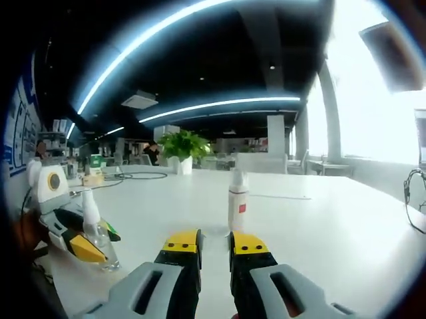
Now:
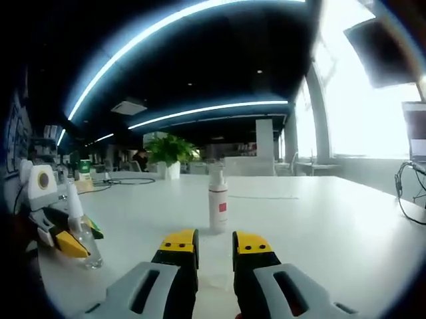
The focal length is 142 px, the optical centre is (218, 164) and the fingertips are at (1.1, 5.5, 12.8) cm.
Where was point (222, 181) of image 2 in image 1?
[243, 182]
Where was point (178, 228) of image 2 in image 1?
[190, 226]
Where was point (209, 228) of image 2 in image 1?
[227, 227]
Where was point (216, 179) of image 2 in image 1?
[237, 180]
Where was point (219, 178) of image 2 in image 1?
[241, 179]
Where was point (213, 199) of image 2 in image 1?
[233, 200]
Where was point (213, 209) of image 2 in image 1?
[233, 209]
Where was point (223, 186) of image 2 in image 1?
[244, 187]
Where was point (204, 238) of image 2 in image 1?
[220, 237]
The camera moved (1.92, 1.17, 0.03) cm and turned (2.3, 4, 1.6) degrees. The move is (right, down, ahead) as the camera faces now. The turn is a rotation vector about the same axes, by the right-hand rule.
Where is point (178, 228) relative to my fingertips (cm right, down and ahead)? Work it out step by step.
Match in image 1: (190, 226)
Lens distortion: small
Without the rotation = (190, 226) rotated by (-2.3, -4, -1.6) degrees = (181, 235)
Parallax in y = 235 − 228 = 7 px, too small to triangulate
Estimated depth ≈ 26.2 cm
Right of the camera ≈ -8.1 cm
Down from the camera ≈ 13.1 cm
From the fingertips = (right, down, depth) − fingertips = (-8.1, 13.1, 26.2) − (1.1, 5.5, 12.8) = (-9.2, 7.6, 13.4) cm
Between the fingers? no
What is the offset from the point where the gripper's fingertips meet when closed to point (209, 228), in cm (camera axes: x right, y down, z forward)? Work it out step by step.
Match in image 1: (227, 227)
Lens distortion: small
Without the rotation = (227, 227) rotated by (-2.3, -4, -1.6) degrees = (219, 234)
Parallax in x = 219 − 209 = 10 px
Pixels from centre = 219 − 218 = 1 px
Depth = (focal length × move right − pixels from centre × move ahead) ÷ parallax = (142 × 1.92 − 1 × 0.03) ÷ 10 = (272.64 − 0.03) ÷ 10 = 272.61 ÷ 10 = 27.3 cm
Right of the camera ≈ -1.9 cm
Down from the camera ≈ 13.3 cm
From the fingertips = (right, down, depth) − fingertips = (-1.9, 13.3, 27.3) − (1.1, 5.5, 12.8) = (-3.0, 7.8, 14.5) cm
Between the fingers? no
